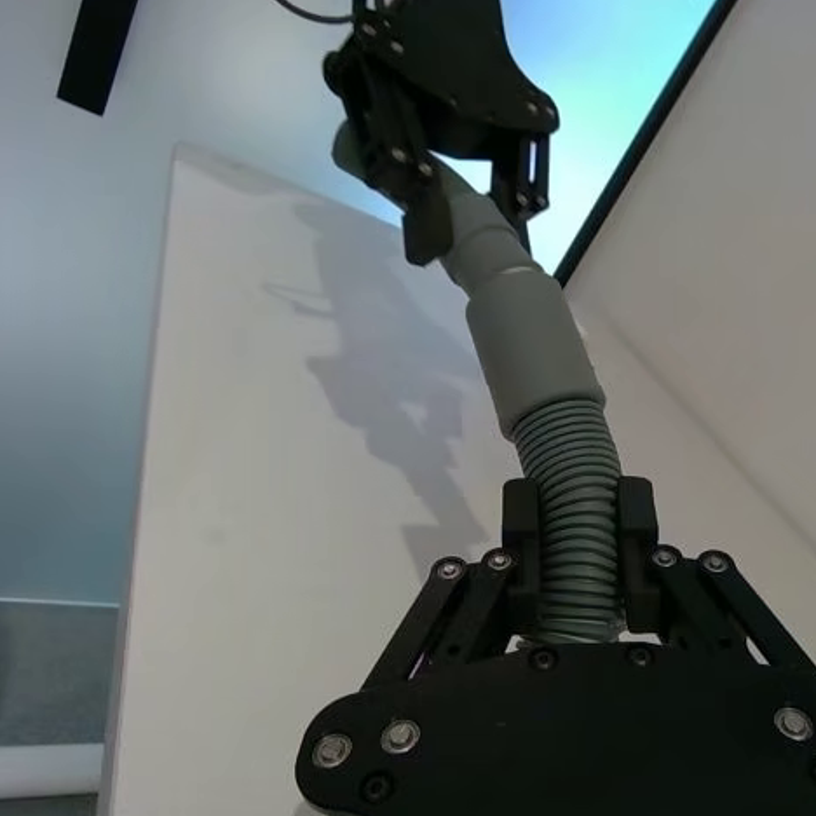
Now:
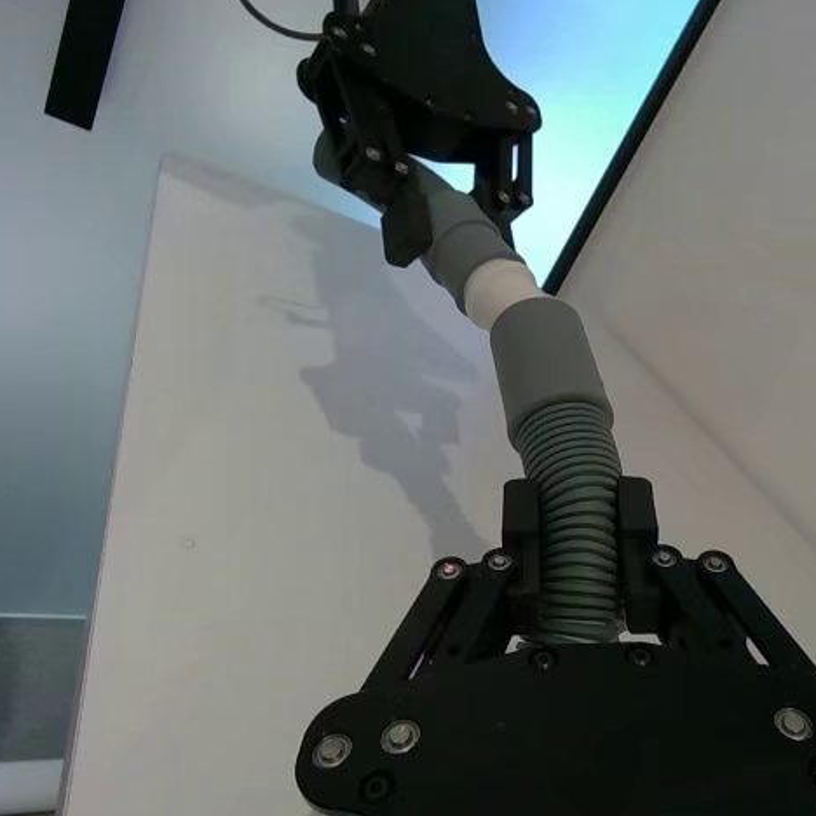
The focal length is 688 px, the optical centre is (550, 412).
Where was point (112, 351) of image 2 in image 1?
[116, 337]
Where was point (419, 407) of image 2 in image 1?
[425, 399]
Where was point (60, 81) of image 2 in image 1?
[73, 65]
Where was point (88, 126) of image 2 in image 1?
[99, 111]
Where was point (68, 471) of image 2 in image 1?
[70, 456]
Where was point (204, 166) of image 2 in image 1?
[214, 154]
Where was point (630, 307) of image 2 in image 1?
[635, 307]
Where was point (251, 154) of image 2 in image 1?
[261, 143]
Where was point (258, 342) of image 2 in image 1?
[266, 331]
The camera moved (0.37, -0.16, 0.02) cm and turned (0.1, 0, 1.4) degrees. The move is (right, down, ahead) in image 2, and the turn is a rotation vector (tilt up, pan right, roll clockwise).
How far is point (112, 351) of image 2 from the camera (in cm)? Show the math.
In image 1: (116, 337)
Lens distortion: small
Without the rotation = (116, 337) rotated by (-0.1, 0, -1.4) degrees = (114, 349)
Parallax in x = 114 - 112 = 2 px, too small to triangulate
Estimated depth ≈ 89.8 cm
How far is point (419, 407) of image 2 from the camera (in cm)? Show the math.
In image 1: (425, 399)
Lens distortion: small
Without the rotation = (425, 399) rotated by (-0.1, 0, -1.4) degrees = (425, 403)
Parallax in x = 425 - 419 = 6 px, too small to triangulate
Estimated depth ≈ 45.6 cm
